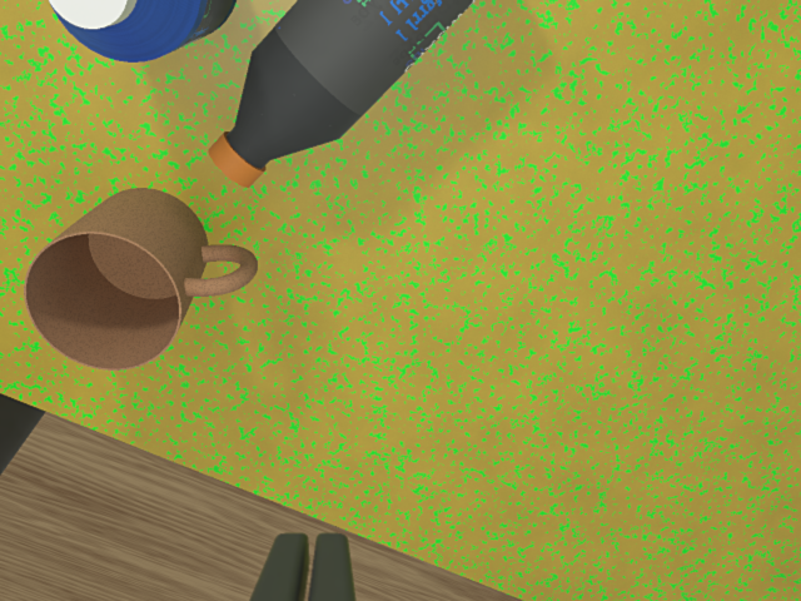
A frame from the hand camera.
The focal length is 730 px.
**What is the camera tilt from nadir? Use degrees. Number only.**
25

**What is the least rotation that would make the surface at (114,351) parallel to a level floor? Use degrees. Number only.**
89

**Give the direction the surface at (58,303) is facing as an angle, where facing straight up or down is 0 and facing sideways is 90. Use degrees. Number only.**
88

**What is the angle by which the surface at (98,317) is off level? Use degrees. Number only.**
88

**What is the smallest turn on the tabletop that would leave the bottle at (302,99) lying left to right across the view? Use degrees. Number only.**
44

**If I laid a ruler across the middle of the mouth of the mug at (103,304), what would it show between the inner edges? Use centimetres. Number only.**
7.7

